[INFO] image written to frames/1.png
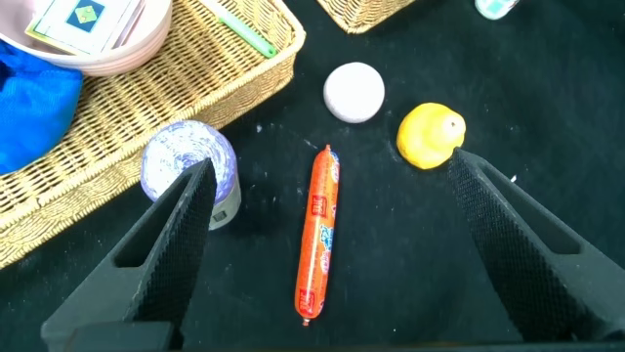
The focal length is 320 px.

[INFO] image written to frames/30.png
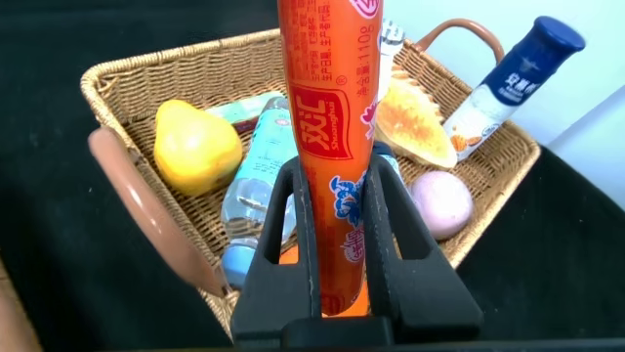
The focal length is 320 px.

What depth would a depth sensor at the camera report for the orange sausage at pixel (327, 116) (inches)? 3.6 inches
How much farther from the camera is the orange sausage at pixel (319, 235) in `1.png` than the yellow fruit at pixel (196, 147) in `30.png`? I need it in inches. 2.8 inches
